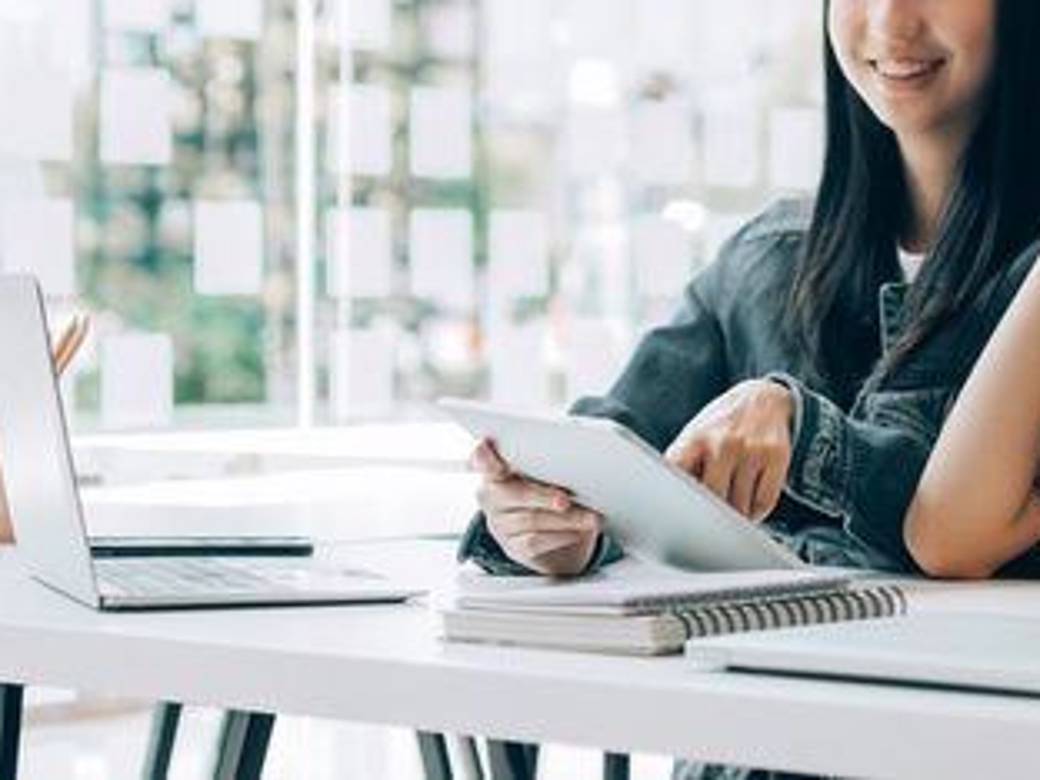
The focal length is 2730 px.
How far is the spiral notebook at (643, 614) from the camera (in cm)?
130.6
